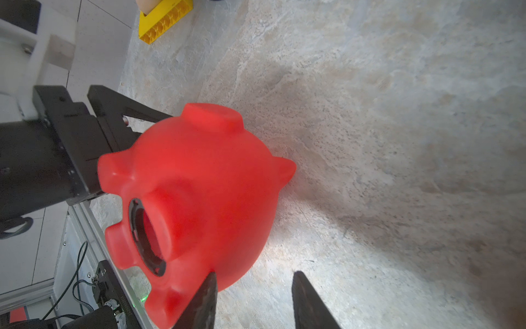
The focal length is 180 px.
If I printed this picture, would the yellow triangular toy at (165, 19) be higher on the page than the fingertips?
Yes.
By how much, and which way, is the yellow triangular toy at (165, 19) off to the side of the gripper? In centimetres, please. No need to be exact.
Just about 12 cm to the left.
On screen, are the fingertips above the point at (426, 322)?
Yes.
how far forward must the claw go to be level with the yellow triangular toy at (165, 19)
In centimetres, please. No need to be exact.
24 cm ahead.
